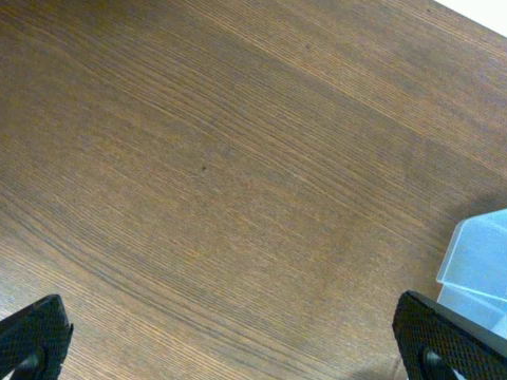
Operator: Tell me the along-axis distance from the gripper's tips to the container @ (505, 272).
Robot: 18.5 centimetres.
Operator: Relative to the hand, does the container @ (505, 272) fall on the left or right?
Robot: Right.
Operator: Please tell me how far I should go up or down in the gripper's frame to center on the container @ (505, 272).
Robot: Down 13.9 centimetres.
